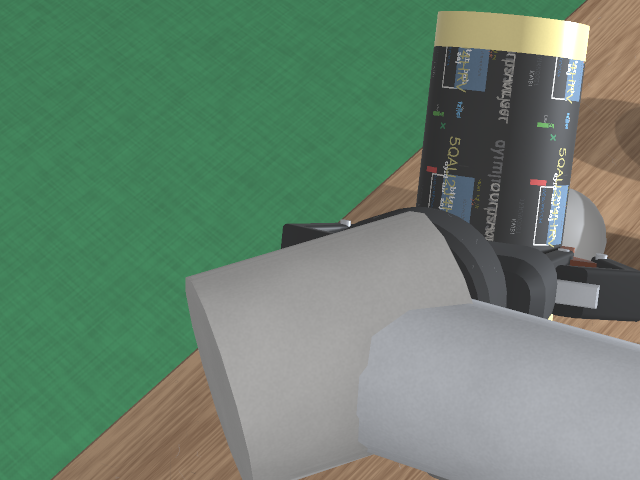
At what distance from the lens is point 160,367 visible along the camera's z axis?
67.52 inches

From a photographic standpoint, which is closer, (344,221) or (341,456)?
(341,456)

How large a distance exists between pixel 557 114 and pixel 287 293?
0.26 m

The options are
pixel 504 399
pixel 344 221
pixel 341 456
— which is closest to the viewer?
pixel 504 399

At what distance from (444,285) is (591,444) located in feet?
0.17

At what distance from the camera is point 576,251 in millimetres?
809

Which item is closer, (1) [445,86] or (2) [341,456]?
(2) [341,456]

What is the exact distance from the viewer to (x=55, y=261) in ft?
5.92

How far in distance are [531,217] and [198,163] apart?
1.39 metres

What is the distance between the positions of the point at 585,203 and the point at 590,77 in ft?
0.57

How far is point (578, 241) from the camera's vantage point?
80.8cm

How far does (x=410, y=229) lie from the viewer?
1.054ft

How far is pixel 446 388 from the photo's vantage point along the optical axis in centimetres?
29.4

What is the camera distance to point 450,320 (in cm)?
30.2

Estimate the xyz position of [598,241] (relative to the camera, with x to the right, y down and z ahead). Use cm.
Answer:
(17.7, 0.1, 81.6)

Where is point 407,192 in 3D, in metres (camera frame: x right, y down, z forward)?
(0.061, -0.033, 0.899)

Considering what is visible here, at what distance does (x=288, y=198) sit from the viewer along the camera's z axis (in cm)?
187.0

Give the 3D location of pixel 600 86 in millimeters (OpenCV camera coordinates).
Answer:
(208, -114, 955)

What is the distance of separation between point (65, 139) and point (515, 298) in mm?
1571

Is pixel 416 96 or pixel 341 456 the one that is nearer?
pixel 341 456

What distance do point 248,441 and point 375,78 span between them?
1.73 m

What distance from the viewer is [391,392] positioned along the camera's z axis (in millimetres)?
300

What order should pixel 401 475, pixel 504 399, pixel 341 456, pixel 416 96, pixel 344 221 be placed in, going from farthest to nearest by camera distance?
pixel 416 96 → pixel 401 475 → pixel 344 221 → pixel 341 456 → pixel 504 399
